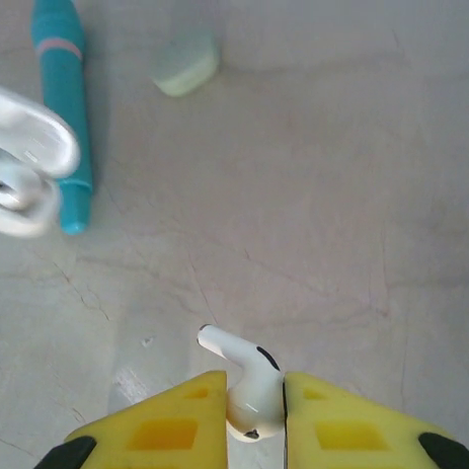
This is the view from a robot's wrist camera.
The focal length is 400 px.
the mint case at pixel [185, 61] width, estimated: 5.8 centimetres
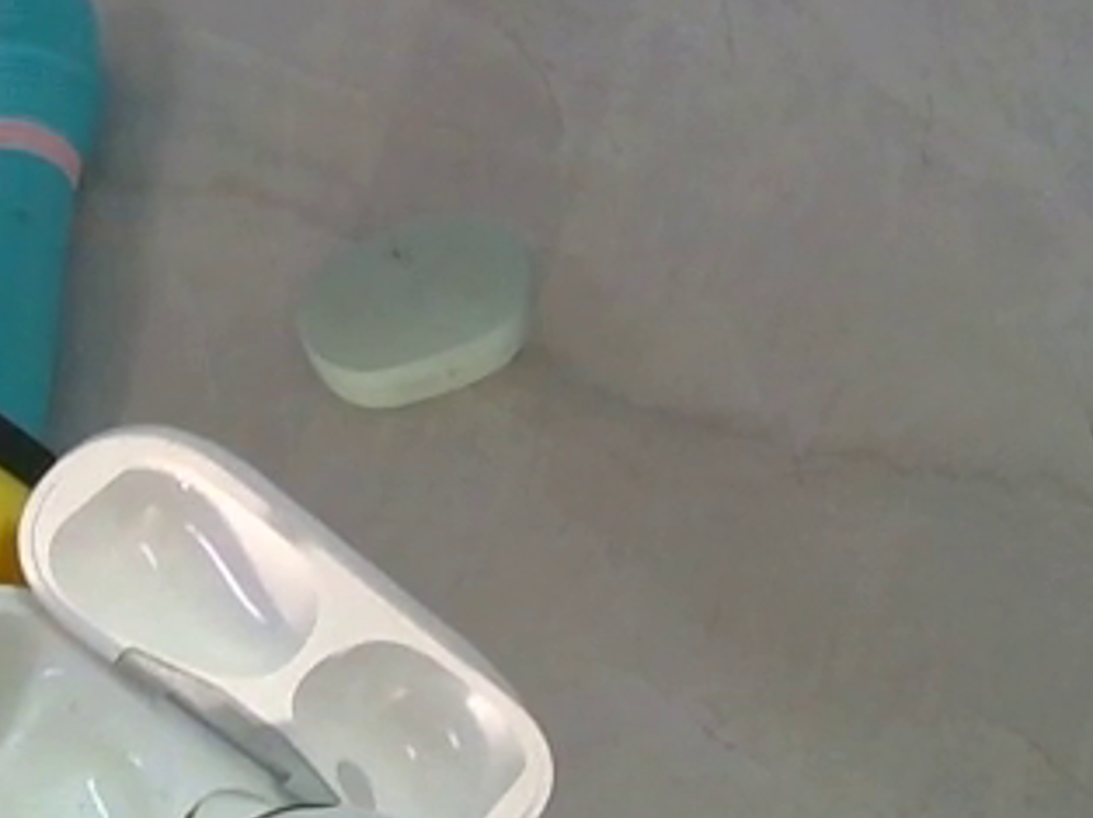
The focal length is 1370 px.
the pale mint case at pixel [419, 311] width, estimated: 4.2 centimetres
